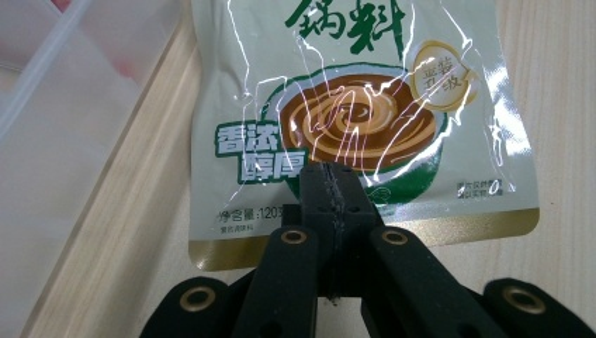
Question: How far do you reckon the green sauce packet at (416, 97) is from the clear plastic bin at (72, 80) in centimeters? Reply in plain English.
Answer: Close to 11.5 centimeters.

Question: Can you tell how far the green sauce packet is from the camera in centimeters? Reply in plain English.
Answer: Estimated at 11.9 centimeters.

